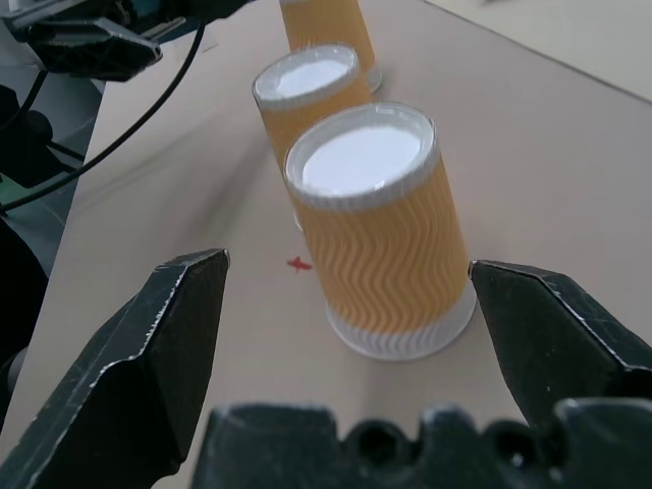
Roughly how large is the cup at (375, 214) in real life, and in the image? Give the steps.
Physical span: about 10.4 cm
Endpoints: (349, 109), (411, 359)
Span in pixels = sqrt((411 - 349)^2 + (359 - 109)^2) = 258 px
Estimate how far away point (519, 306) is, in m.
0.082
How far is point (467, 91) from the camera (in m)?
0.302
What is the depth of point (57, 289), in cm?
26.5
